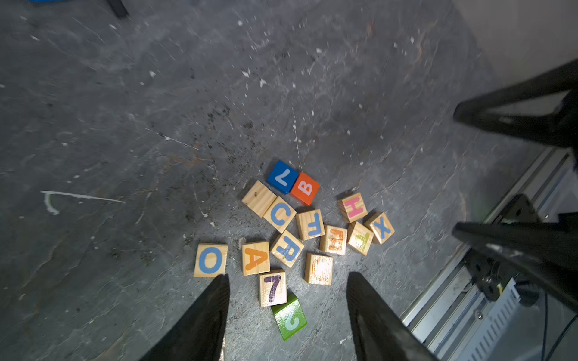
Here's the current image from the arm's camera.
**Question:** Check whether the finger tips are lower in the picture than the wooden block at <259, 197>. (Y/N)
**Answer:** Y.

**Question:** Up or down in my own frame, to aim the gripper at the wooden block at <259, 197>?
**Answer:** Down.

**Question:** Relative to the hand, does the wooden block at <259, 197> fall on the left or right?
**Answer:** Left.

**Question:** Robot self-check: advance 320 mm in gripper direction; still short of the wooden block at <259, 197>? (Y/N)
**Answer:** N.

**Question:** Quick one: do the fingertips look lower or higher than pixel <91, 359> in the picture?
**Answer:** Higher.

